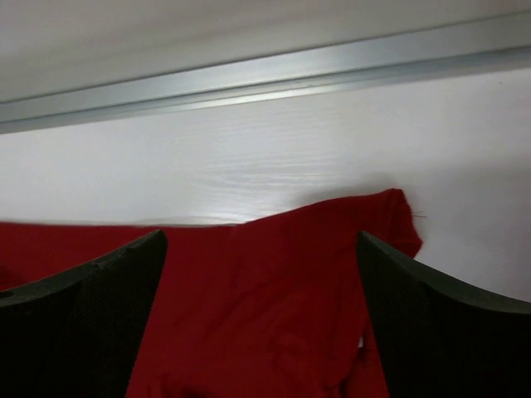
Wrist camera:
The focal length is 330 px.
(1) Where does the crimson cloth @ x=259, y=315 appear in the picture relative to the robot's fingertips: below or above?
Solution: In the picture, the crimson cloth @ x=259, y=315 is below the robot's fingertips.
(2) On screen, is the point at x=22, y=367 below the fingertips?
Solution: Yes.
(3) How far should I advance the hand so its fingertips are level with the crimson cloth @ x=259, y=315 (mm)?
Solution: 6 mm along the approach axis.
